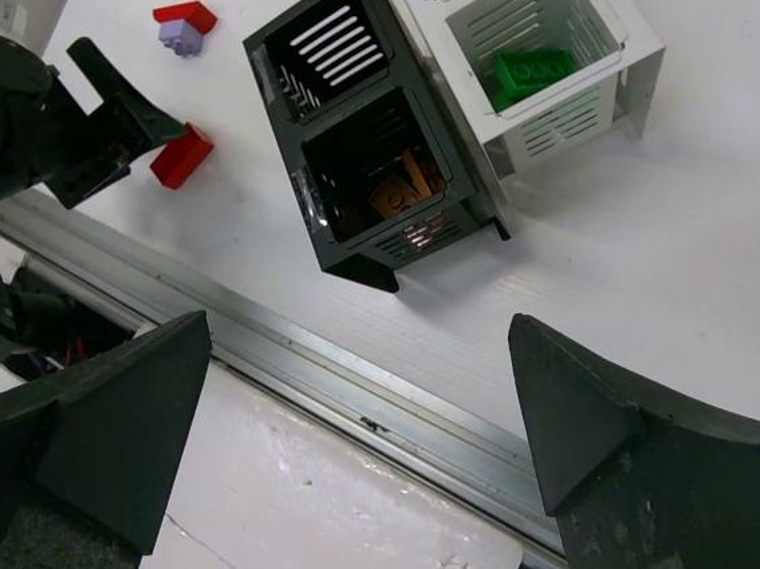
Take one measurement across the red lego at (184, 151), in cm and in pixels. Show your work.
Real size ~ 6.5 cm
Edge pixels: (159, 181), (201, 134)
Size in the image = sqrt((201 - 159)**2 + (181 - 134)**2) = 63 px
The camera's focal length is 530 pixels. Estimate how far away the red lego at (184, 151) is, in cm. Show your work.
Depth = focal length * real size / size in the image = 530 * 6.5 / 63 = 54.7 cm
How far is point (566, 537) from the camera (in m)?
0.103
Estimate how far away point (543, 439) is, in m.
0.117
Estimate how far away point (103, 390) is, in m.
0.095
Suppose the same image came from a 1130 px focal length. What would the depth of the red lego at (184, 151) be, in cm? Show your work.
Depth = focal length * real size / size in the image = 1130 * 6.5 / 63 = 116.6 cm
